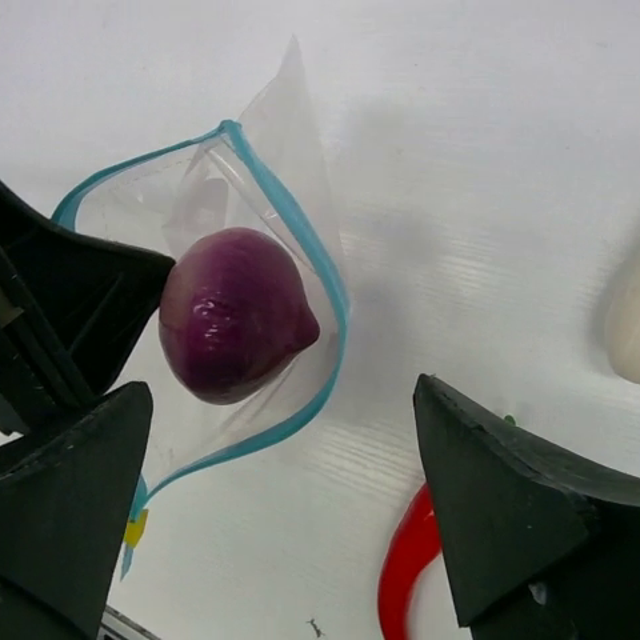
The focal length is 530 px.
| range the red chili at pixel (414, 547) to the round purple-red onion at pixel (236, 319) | 19.0 centimetres |
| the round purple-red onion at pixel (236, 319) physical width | 5.9 centimetres |
